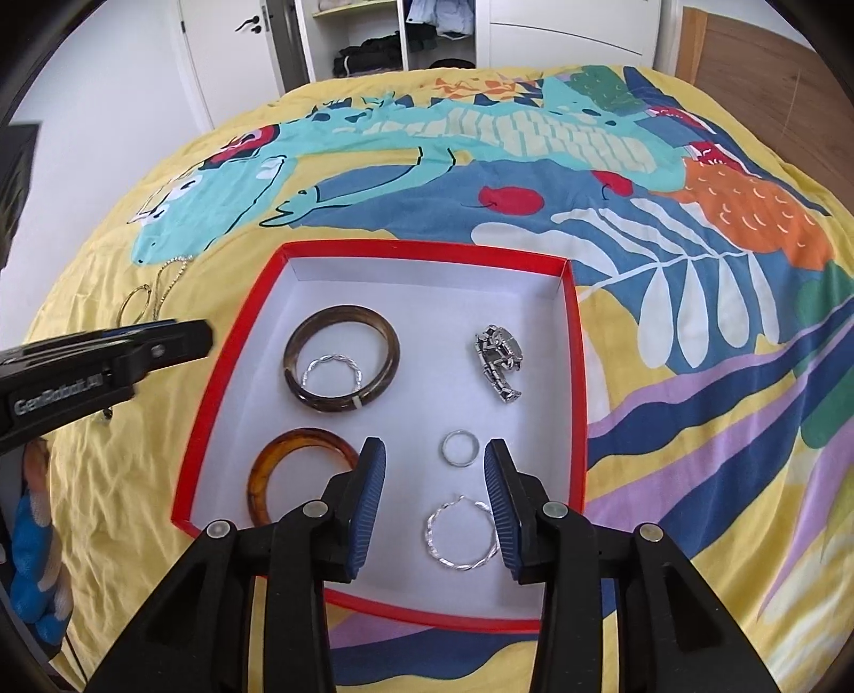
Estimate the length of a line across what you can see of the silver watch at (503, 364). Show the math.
Physical size ≈ 4.8 cm
Opposite edges: (490, 325), (515, 400)
Size in pixels = √((515 − 490)² + (400 − 325)²) = 79 px
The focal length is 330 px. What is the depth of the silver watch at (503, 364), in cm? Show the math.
Distance = focal length × physical size ÷ size in pixels = 330 × 4.8 ÷ 79 = 20.1 cm
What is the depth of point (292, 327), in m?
0.22
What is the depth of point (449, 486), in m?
0.17
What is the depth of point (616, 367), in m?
0.19
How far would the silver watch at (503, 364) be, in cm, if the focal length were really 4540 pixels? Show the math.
Distance = focal length × physical size ÷ size in pixels = 4540 × 4.8 ÷ 79 = 275.8 cm
